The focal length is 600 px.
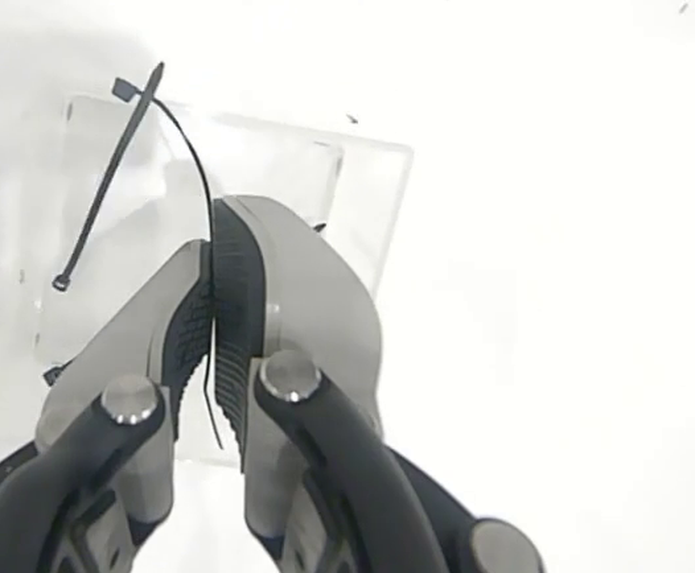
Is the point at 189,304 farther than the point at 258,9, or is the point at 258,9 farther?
the point at 258,9

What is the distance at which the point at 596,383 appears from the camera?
0.243 m

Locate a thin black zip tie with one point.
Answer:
(186, 145)

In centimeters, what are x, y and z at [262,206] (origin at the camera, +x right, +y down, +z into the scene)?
(-1.8, -1.7, 12.1)

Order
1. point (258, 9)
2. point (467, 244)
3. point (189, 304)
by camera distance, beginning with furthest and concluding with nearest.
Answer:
point (467, 244)
point (258, 9)
point (189, 304)

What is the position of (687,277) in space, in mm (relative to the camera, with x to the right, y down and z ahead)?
(113, -5, 240)

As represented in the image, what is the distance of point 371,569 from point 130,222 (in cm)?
13.3

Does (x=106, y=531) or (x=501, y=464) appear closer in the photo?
(x=106, y=531)

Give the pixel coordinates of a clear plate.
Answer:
[354, 161]

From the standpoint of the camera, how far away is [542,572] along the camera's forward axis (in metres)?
0.077

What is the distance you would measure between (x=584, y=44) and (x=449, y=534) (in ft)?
0.569

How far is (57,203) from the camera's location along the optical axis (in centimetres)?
16.2

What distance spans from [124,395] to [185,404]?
0.388ft

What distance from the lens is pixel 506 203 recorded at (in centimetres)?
21.0

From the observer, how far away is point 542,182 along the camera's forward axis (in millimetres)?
212

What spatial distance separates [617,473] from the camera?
10.16 inches

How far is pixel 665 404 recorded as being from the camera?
0.254 meters

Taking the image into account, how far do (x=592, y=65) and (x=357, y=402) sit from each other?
15.8 cm

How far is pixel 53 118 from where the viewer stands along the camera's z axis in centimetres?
15.5
